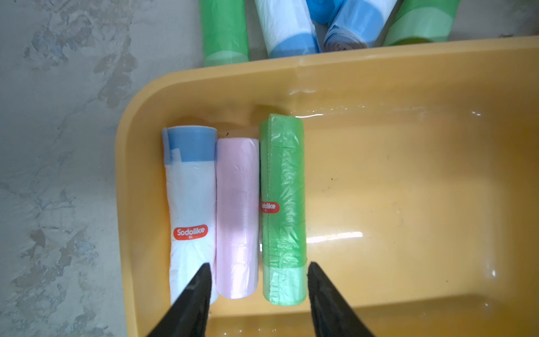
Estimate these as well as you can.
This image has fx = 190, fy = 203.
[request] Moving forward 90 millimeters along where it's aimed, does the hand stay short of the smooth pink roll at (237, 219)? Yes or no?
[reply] No
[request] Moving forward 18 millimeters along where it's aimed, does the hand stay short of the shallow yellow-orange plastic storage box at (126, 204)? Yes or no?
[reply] Yes
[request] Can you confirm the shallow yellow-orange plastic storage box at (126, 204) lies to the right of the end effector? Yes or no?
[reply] No
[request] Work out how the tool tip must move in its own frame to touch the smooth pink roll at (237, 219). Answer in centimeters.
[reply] It's 2.0 centimeters to the left, 2.6 centimeters down and 6.3 centimeters forward in the gripper's frame.
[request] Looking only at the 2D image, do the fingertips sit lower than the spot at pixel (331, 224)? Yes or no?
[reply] Yes.
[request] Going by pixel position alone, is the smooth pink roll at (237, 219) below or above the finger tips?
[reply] The smooth pink roll at (237, 219) appears above the finger tips in the 2D image.
